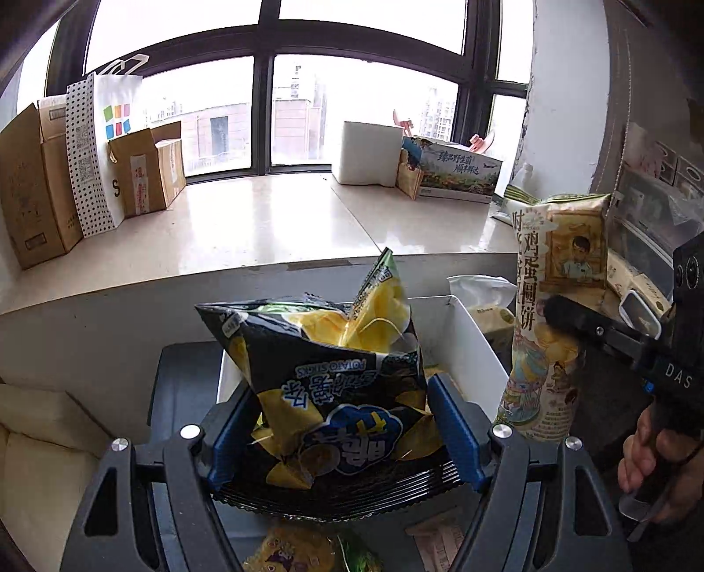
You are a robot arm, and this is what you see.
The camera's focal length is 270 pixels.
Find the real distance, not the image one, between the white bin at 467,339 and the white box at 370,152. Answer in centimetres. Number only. 54.2
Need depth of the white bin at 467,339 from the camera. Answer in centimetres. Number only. 32.1
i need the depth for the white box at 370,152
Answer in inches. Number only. 24.5
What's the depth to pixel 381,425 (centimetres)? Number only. 8.9
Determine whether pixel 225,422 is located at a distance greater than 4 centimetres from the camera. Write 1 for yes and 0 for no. 1
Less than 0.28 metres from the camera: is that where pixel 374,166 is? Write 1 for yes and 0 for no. 0
